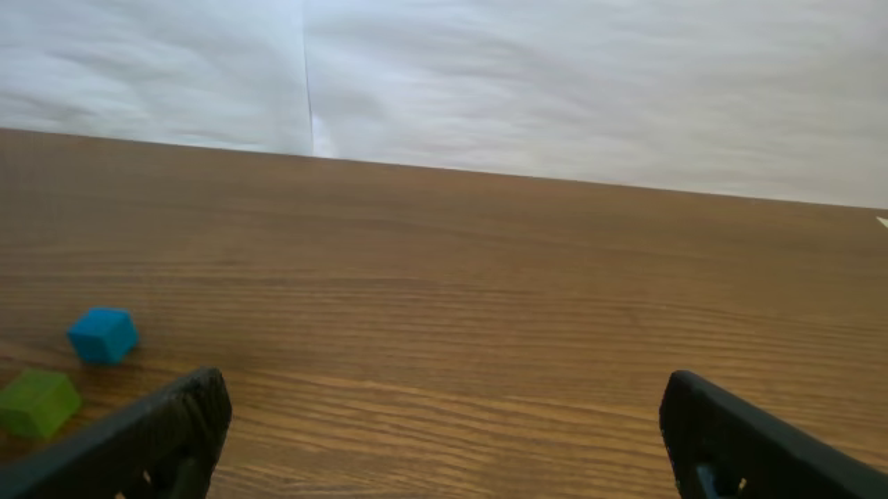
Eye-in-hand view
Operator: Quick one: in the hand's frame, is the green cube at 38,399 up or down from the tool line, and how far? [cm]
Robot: down 11.9 cm
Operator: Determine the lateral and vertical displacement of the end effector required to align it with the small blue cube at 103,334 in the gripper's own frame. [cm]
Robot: left 22.8 cm, then down 11.5 cm
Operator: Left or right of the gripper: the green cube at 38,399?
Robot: left
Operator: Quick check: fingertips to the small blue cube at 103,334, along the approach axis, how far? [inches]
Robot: 6.3 in
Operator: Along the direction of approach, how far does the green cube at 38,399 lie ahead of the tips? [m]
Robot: 0.108 m
